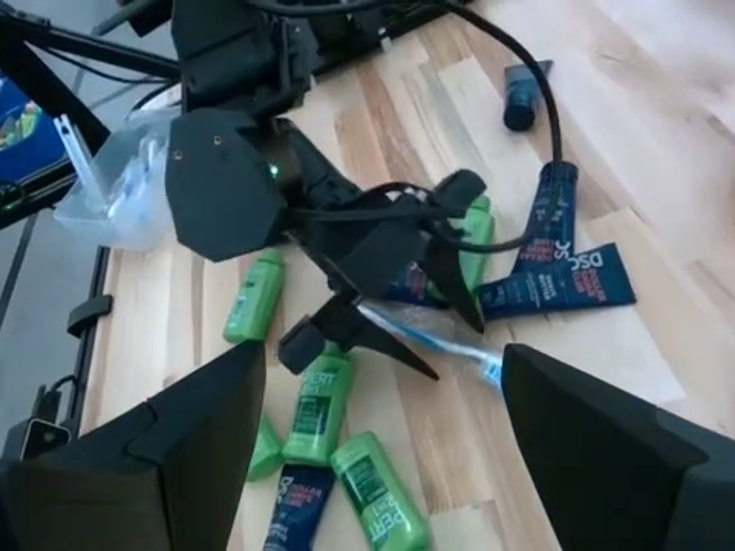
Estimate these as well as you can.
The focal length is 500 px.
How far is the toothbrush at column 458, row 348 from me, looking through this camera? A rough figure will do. Approx. 38 cm
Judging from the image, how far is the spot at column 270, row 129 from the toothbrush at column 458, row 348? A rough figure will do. Approx. 21 cm
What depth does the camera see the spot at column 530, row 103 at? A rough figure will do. Approx. 47 cm
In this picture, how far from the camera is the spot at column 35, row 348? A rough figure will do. Approx. 187 cm
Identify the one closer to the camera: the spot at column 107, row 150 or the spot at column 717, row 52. The spot at column 717, row 52
